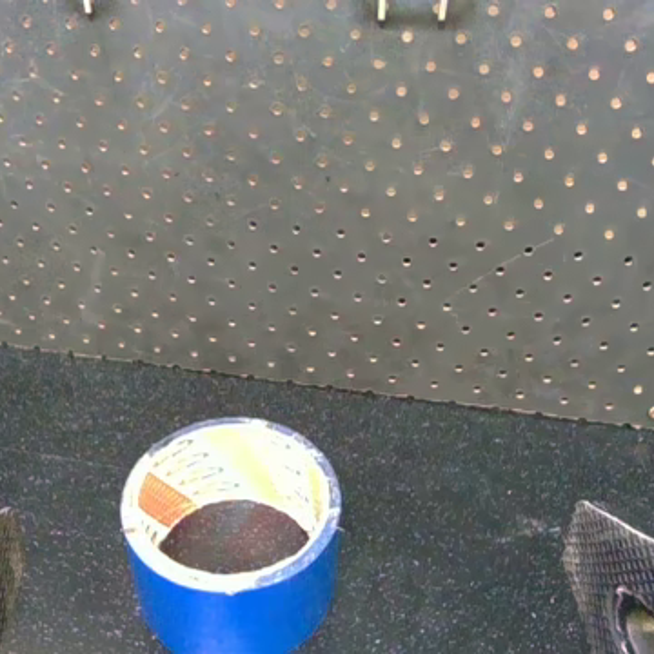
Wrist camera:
Q: Would the tape roll be on the right or left hand side of a person facing the camera head-on?
A: right
Q: If you counted objects on each side of the photo's vertical midline, which side's count, right or left, would leave out the tape roll?
A: right
